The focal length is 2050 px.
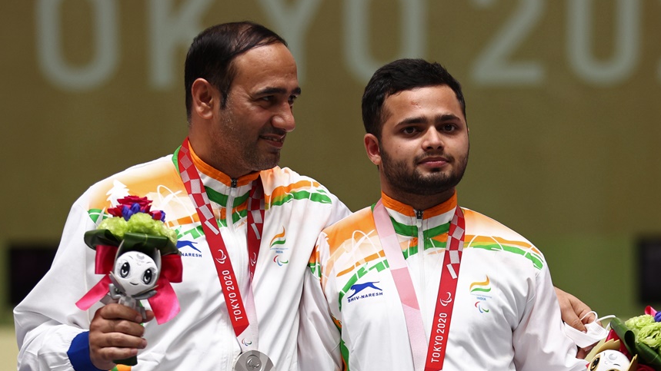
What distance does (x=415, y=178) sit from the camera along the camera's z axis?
5.28 meters

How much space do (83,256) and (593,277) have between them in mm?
6482

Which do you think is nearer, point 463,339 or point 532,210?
point 463,339

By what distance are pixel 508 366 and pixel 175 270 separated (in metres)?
1.05

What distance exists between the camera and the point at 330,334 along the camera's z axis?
5.42 metres

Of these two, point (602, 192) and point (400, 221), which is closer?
point (400, 221)

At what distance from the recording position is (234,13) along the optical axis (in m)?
11.2

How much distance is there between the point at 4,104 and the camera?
11327mm

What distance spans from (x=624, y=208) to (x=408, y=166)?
615 cm

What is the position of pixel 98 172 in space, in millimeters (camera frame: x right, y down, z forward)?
(-1280, -72, 11357)

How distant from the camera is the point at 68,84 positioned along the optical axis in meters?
11.3

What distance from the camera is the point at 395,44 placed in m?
11.2

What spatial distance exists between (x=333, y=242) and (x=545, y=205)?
584cm

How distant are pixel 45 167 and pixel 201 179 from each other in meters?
5.86

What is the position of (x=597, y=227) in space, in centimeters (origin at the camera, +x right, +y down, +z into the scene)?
(147, 23, 1132)

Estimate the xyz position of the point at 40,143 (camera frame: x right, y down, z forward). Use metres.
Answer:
(-1.59, -0.23, 11.32)

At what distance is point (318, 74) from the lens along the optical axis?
11.2 meters

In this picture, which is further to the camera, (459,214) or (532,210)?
(532,210)

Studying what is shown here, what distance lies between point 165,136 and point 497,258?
6036mm

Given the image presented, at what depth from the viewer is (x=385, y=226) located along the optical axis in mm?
5513

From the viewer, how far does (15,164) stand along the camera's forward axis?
37.2 ft
